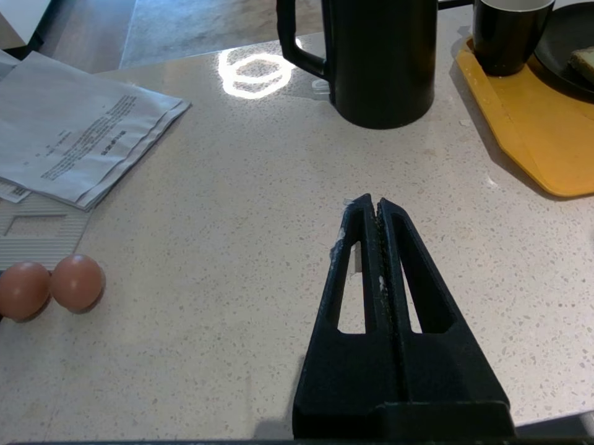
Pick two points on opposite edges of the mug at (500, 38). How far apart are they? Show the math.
True size: about 7.9 cm
Edges: (473, 38), (539, 38)
Size in pixels = 539 - 473 = 66 px
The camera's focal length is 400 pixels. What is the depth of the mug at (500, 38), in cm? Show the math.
Distance from the camera = focal length * true size / size in pixels = 400 * 7.9 / 66 = 47.9 cm
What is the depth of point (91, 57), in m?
2.26
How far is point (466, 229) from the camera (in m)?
0.42
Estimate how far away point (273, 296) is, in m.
0.41
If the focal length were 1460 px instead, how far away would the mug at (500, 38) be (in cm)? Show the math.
Distance from the camera = focal length * true size / size in pixels = 1460 * 7.9 / 66 = 174.8 cm
